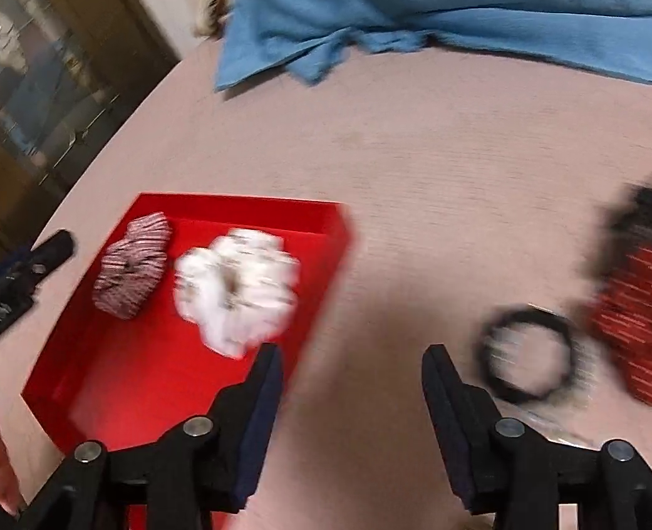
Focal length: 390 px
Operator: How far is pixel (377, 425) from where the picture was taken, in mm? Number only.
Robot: 189
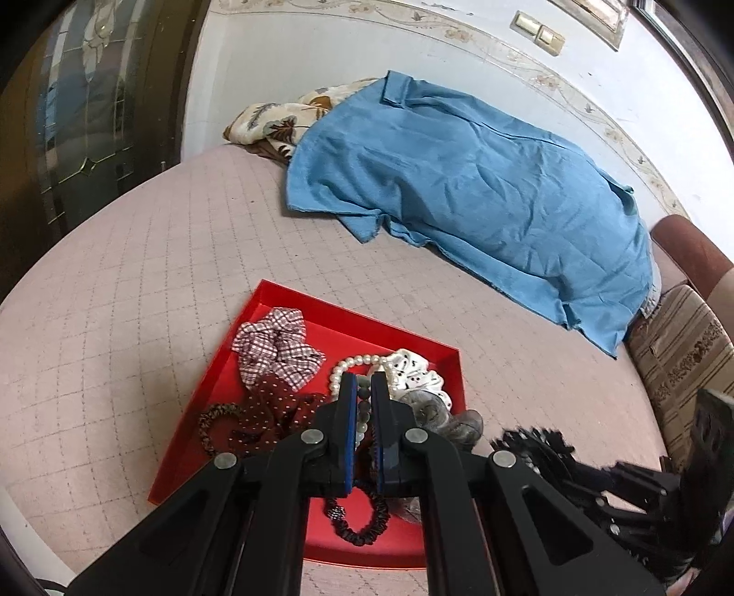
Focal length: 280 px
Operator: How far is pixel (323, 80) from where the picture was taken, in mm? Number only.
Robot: 653
